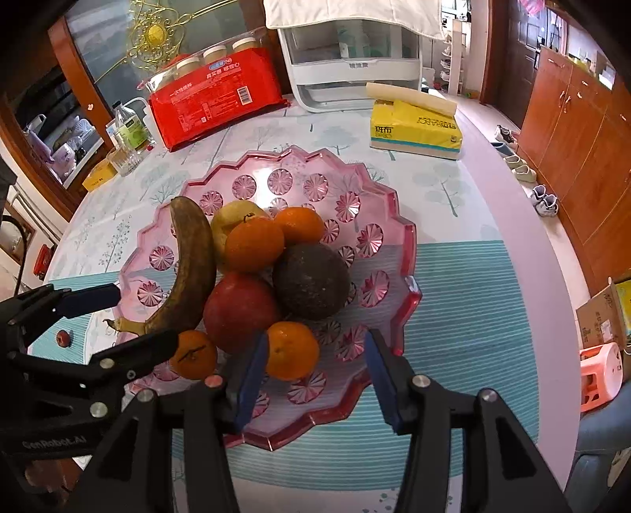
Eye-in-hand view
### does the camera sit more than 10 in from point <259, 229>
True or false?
false

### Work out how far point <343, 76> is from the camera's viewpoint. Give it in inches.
I'd estimate 12.3 in.

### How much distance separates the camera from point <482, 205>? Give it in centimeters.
Depth: 24.2 cm.

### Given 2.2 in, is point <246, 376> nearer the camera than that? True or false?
false

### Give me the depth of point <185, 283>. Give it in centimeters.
The camera is 16.5 cm from point <185, 283>.

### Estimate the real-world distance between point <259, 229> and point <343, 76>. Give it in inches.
Around 13.8 in.

